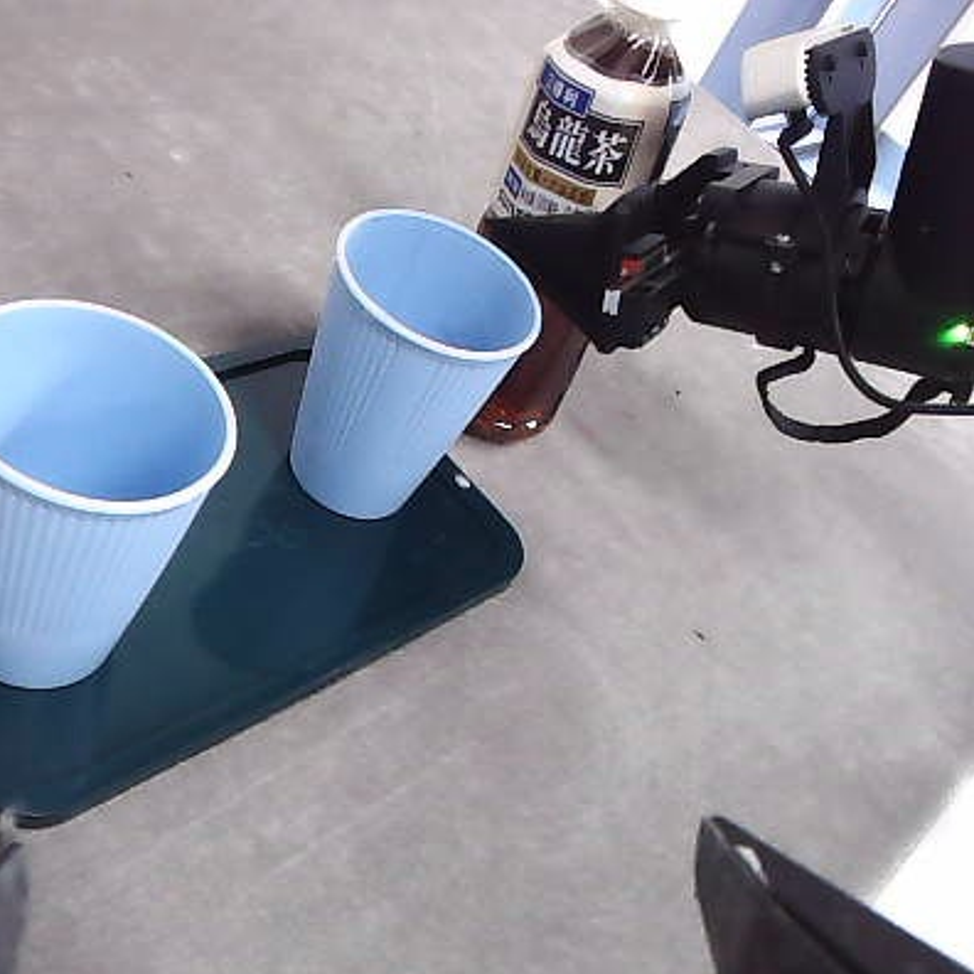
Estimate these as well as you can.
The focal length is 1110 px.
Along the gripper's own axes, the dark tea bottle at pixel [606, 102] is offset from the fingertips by 9.4 cm to the right, 9.6 cm up and 37.7 cm forward.
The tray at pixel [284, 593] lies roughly 32.4 cm from the fingertips.
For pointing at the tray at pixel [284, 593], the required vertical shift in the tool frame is down.
